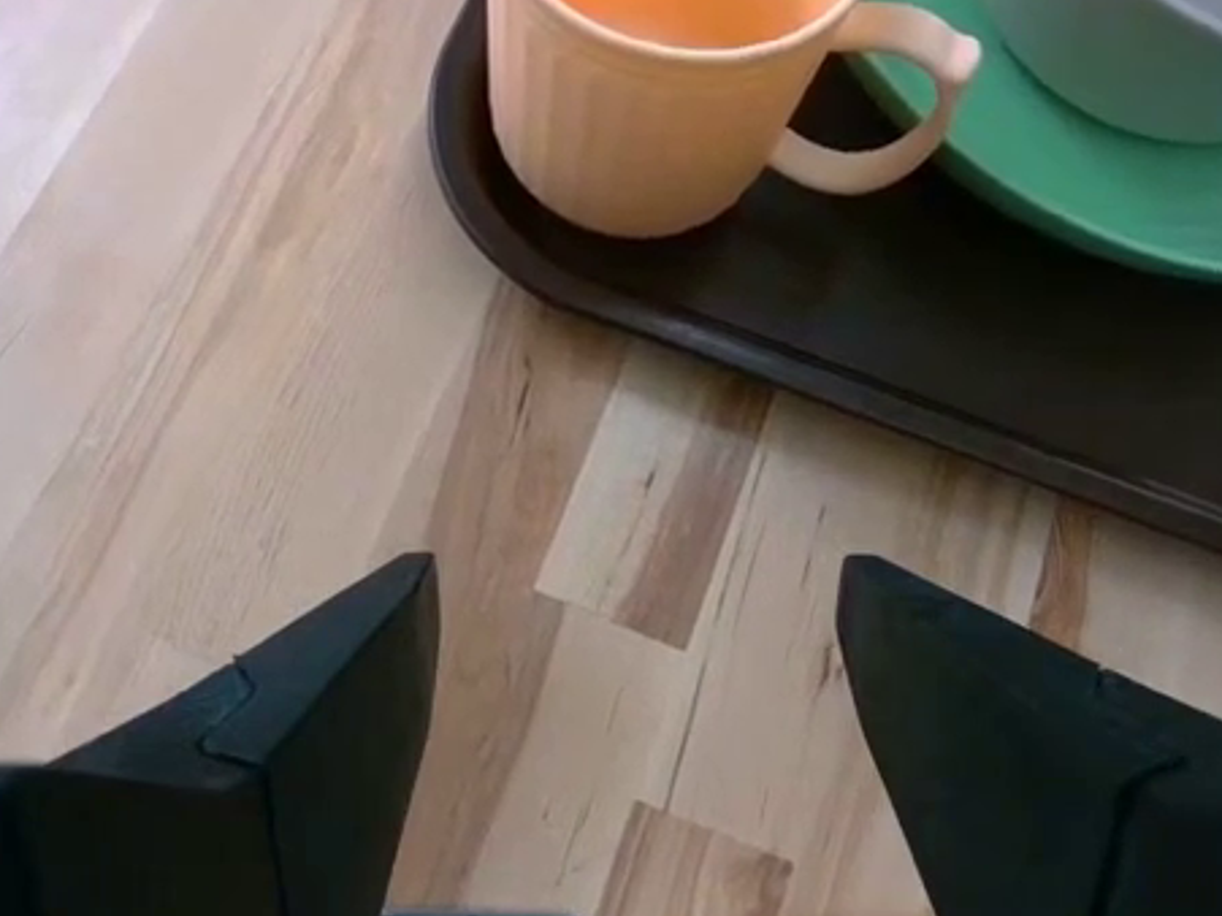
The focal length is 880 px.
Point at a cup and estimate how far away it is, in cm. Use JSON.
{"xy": [659, 50], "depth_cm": 17.6}
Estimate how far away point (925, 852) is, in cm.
8.8
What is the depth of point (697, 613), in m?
0.24
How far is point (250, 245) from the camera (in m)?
0.26
